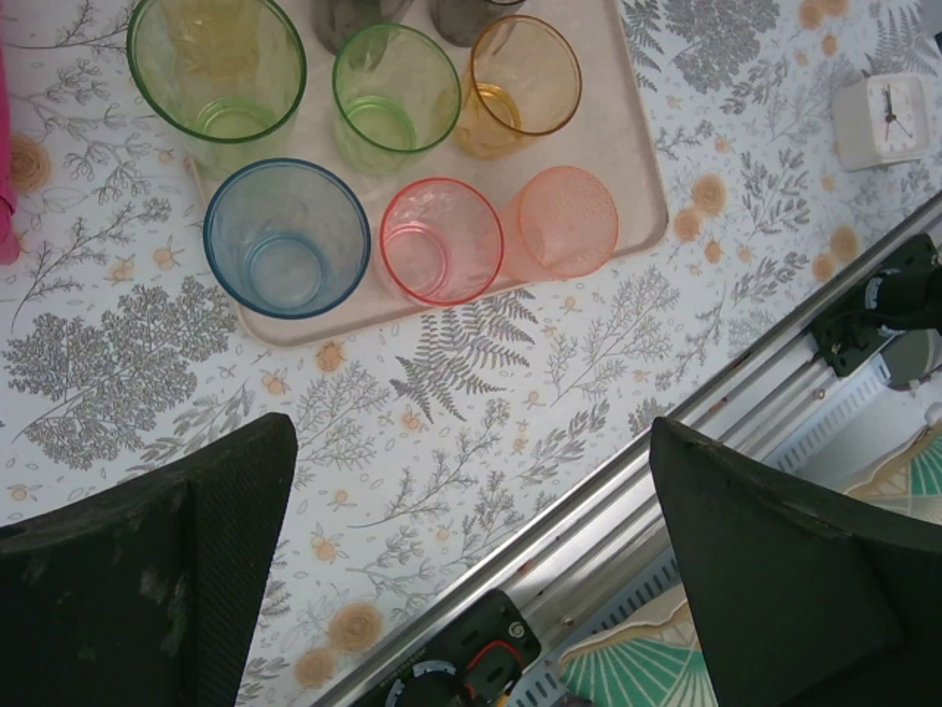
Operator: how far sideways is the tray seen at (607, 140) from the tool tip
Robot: 4.7 in to the right.
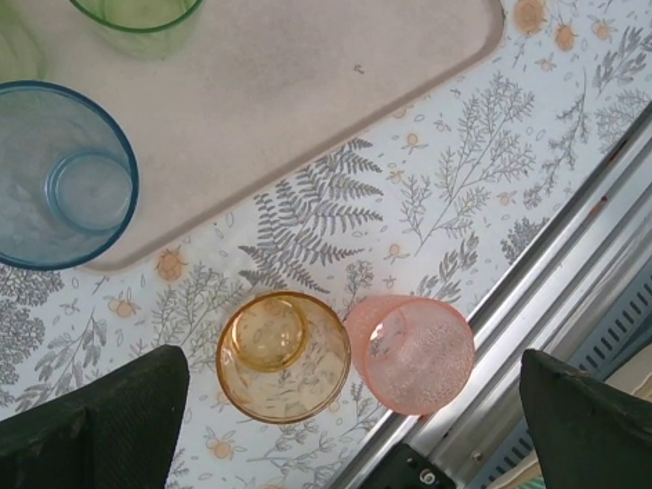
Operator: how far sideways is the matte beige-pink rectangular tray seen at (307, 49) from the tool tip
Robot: 1.4 in to the left.
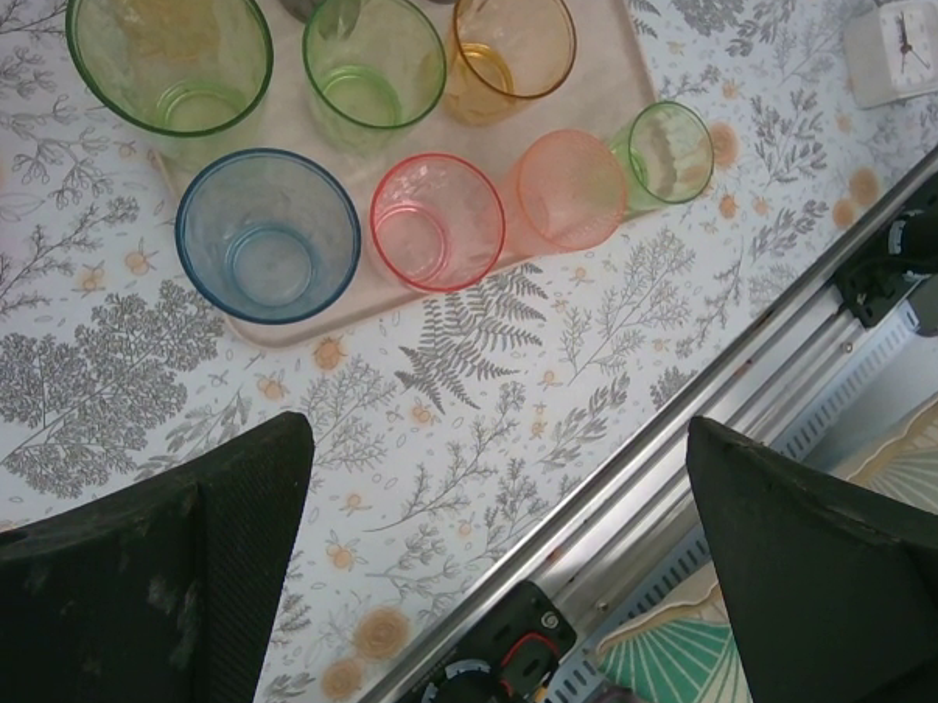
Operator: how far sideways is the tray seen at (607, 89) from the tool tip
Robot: 3.5 in to the right.
